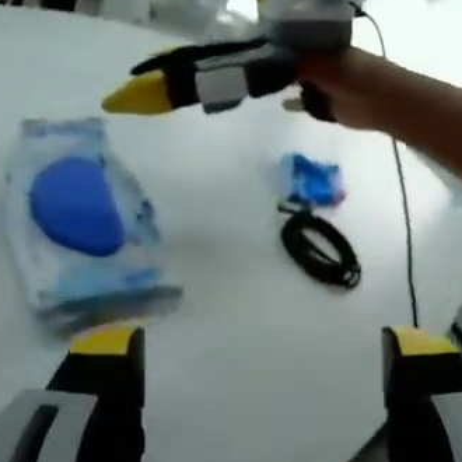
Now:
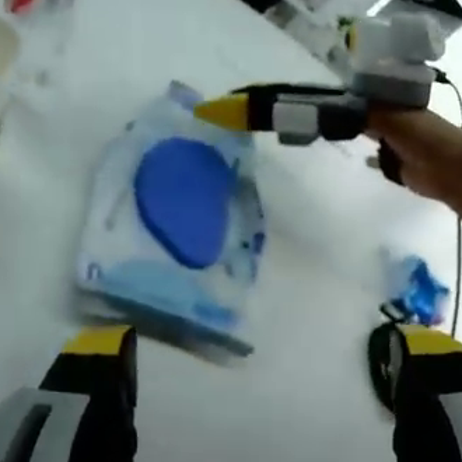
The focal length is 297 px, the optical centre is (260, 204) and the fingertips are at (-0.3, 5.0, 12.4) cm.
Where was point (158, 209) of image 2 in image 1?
[62, 226]
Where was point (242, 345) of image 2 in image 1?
[171, 289]
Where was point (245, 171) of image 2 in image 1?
[111, 160]
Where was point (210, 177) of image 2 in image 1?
[89, 178]
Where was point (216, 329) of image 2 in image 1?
[147, 288]
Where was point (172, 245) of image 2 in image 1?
[86, 246]
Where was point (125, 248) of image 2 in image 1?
[54, 268]
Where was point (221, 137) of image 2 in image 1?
[81, 144]
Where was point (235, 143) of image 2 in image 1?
[93, 142]
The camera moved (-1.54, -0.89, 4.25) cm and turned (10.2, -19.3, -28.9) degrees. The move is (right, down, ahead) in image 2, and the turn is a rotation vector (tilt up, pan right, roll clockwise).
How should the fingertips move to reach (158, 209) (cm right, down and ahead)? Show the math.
Match in image 1: (62, 226)
Lens distortion: too large to triangulate
Depth by eye ≈ 18.0 cm
Right of the camera ≈ -6.4 cm
Down from the camera ≈ 0.3 cm
Offset = (right, down, depth) - fingertips = (-6.4, 0.3, 18.0) - (-0.3, 5.0, 12.4) = (-6.1, -4.7, 5.6) cm
Would the fingertips close on that exact spot? no
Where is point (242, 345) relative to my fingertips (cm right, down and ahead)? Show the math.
Match in image 1: (171, 289)
Lens distortion: too large to triangulate
Depth by eye ≈ 15.3 cm
Right of the camera ≈ -1.0 cm
Down from the camera ≈ 7.9 cm
Offset = (right, down, depth) - fingertips = (-1.0, 7.9, 15.3) - (-0.3, 5.0, 12.4) = (-0.7, 2.9, 2.9) cm
Would the fingertips close on that exact spot? no
